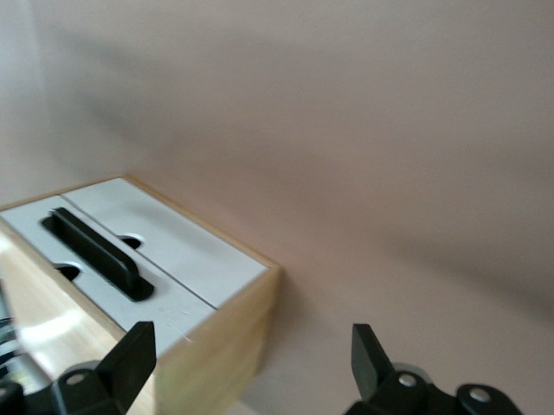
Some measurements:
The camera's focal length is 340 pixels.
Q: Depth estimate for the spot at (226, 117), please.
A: Roughly 41 cm from the viewpoint.
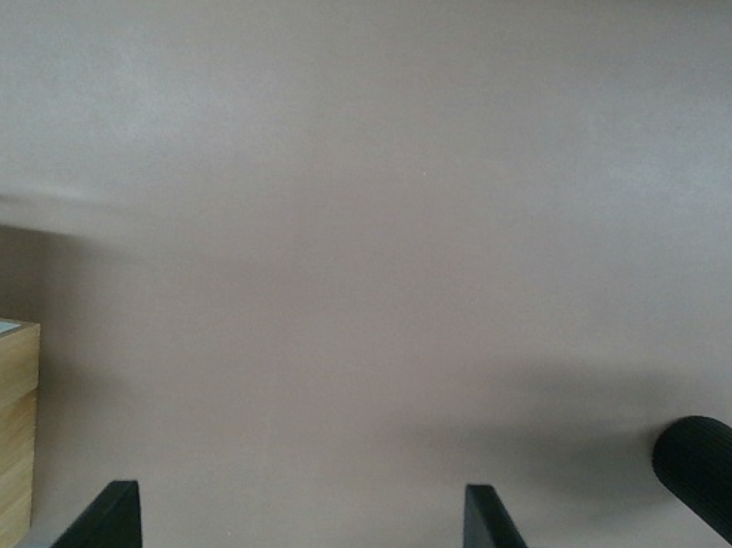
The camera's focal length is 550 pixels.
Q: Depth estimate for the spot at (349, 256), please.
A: Roughly 59 cm from the viewpoint.
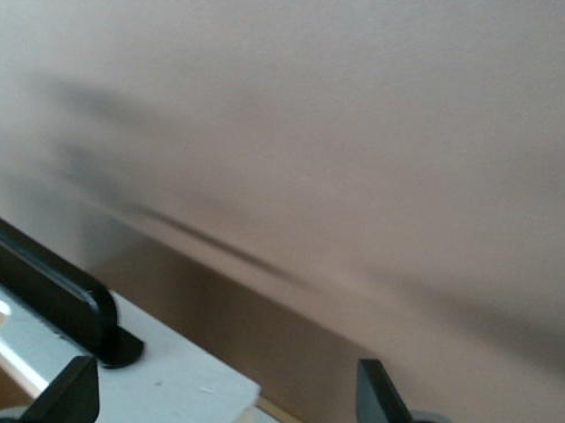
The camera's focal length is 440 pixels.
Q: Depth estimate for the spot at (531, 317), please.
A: Roughly 27 cm from the viewpoint.
